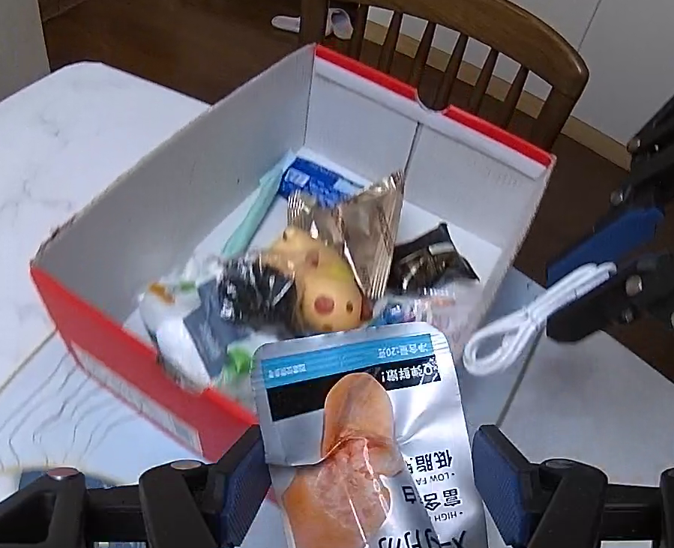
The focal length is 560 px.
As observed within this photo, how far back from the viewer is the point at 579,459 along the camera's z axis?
34.6cm

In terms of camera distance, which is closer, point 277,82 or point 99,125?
point 277,82

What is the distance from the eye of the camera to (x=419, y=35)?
6.295ft

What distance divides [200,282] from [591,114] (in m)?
1.824

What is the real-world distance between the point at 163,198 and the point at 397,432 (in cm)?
26.9

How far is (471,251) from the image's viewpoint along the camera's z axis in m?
0.443

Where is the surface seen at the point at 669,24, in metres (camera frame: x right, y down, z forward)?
(1.013, -0.794, 1.390)

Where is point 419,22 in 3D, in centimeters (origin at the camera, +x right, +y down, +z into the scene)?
(28.7, -92.1, 188.3)

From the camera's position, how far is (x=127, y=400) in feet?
1.068

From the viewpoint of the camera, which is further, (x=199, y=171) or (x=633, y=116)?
(x=633, y=116)

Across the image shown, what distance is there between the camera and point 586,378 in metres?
0.388

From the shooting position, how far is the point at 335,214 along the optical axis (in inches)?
15.23

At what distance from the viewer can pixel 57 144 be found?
18.62 inches

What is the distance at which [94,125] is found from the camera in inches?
19.41

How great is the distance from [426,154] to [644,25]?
1521mm

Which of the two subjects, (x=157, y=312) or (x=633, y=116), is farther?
(x=633, y=116)

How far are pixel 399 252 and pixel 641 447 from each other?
23.4 cm

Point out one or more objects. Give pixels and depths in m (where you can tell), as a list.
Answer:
- yellow spotted toy (319, 284): 0.334 m
- cable (518, 329)
- silver chicken snack pouch (379, 396): 0.133 m
- red-and-white cardboard box (357, 119): 0.444 m
